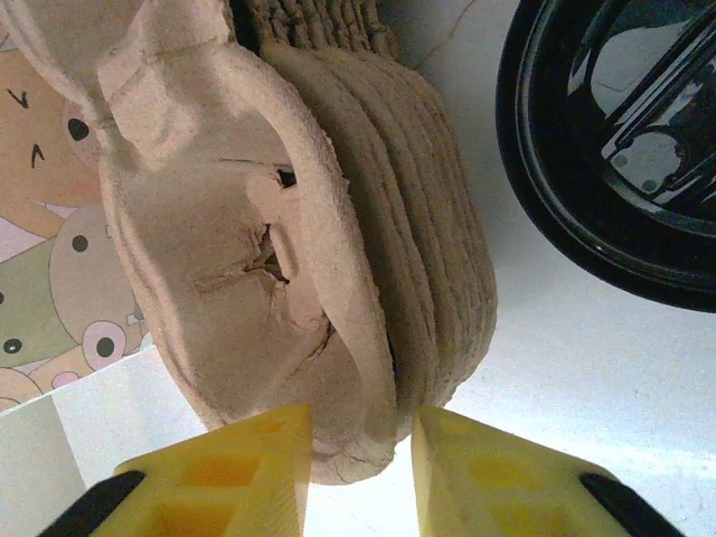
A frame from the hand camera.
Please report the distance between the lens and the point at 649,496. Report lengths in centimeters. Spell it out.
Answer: fifteen centimetres
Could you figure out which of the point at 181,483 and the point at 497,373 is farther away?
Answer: the point at 497,373
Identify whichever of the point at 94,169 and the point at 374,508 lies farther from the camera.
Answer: the point at 374,508
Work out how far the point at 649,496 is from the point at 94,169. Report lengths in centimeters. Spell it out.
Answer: twenty-three centimetres
